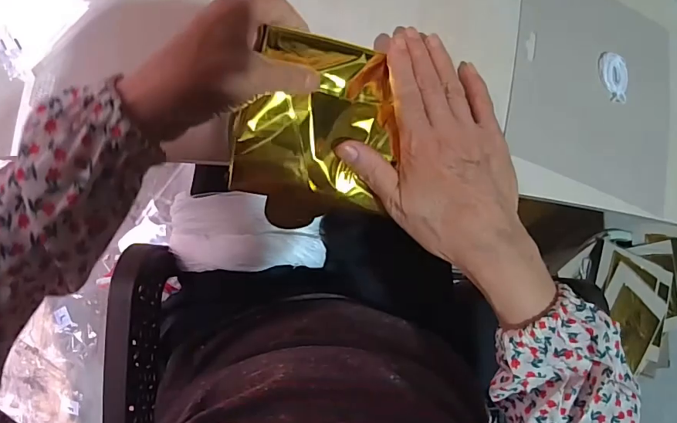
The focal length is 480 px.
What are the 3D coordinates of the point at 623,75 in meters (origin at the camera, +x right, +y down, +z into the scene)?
(0.245, -0.123, 0.343)

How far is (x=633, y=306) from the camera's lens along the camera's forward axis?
0.793 metres

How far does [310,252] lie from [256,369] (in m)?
0.187

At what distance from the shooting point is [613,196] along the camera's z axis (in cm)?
32.9

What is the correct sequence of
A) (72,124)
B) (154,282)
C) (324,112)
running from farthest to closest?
(154,282) > (324,112) > (72,124)

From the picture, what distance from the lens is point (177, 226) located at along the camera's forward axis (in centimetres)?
51.1

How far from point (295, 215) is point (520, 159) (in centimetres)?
17.3

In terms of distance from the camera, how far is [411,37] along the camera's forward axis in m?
0.319

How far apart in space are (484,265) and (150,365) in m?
0.367

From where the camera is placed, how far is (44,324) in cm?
104.5

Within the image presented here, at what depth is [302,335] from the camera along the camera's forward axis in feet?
1.330

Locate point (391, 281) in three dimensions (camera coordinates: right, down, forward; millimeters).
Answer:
(53, 68, 464)

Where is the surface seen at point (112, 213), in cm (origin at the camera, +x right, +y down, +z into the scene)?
(-11.7, -0.1, 22.7)

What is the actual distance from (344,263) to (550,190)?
0.245m

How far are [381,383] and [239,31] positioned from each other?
10.19 inches

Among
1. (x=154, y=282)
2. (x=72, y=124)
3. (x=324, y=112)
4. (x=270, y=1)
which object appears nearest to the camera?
(x=72, y=124)

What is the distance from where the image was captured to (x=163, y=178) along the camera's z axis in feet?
3.485

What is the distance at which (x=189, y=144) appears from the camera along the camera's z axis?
0.295 metres

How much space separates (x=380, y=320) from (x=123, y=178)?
0.971 ft

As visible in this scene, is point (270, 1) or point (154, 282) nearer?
point (270, 1)

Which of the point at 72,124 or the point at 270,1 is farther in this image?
the point at 270,1

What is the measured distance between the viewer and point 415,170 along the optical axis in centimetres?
29.9

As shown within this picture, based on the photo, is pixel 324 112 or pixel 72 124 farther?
pixel 324 112
